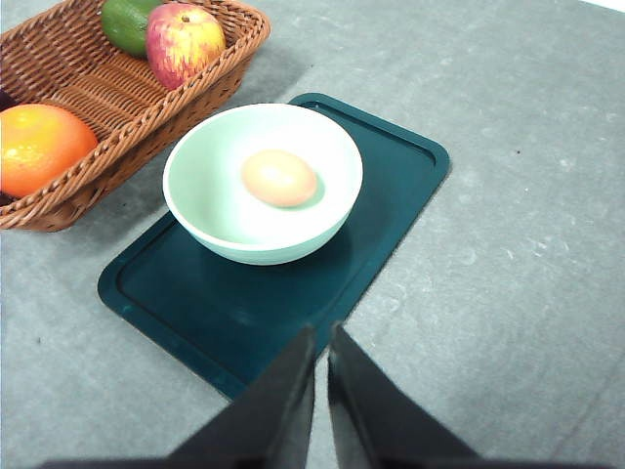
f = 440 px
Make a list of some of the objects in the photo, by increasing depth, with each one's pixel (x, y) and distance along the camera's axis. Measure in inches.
dark green tray: [226, 320]; 11.9 in
orange fruit: [38, 142]; 12.1 in
light green bowl: [204, 191]; 13.1 in
egg: [278, 178]; 13.2 in
red yellow apple: [182, 40]; 14.7 in
green avocado: [124, 22]; 16.5 in
brown wicker basket: [62, 56]; 16.6 in

